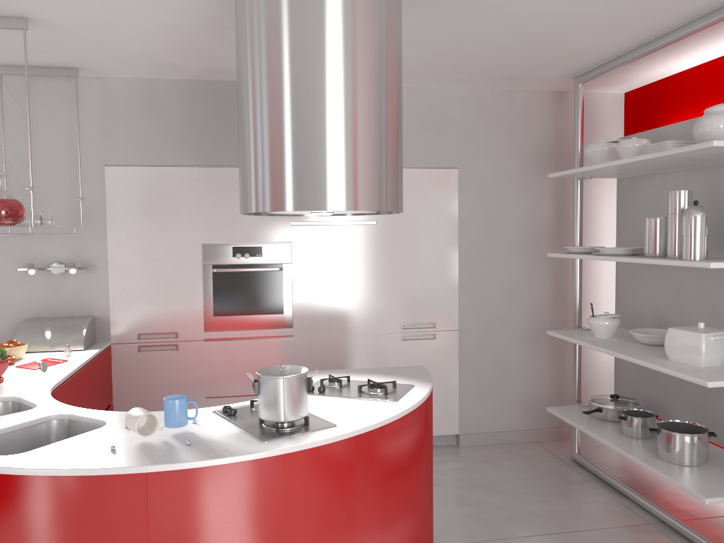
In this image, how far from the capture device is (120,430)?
223 centimetres

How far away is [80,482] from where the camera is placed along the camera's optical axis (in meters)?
1.87

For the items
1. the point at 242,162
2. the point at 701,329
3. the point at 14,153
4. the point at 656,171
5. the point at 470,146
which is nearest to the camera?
the point at 242,162

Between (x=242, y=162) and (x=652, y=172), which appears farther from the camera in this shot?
(x=652, y=172)

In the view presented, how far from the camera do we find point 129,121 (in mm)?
4081

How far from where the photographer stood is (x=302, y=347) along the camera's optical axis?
4.37m

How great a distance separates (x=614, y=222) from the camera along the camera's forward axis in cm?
474

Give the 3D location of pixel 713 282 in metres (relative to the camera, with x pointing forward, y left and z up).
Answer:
(3.43, -1.92, -0.06)

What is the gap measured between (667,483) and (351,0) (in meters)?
3.44

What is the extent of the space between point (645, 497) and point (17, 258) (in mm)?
4068

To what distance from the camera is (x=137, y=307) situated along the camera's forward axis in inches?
164

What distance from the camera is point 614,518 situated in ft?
11.3

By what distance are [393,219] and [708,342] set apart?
7.10 ft

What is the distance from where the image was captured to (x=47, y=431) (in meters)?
2.42

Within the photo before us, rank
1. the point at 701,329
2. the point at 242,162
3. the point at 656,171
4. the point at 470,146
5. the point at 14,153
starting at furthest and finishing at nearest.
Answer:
the point at 470,146 > the point at 14,153 > the point at 656,171 > the point at 701,329 > the point at 242,162

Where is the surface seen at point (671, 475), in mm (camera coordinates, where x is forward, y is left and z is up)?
(2962, -1461, -964)

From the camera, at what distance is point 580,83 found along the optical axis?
4108mm

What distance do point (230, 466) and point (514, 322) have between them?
10.2 feet

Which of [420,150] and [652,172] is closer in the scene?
[652,172]

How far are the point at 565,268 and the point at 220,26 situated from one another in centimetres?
298

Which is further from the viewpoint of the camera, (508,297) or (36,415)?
(508,297)

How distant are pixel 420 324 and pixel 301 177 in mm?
2511

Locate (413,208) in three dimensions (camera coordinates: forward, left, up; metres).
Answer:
(4.45, -0.37, 0.44)
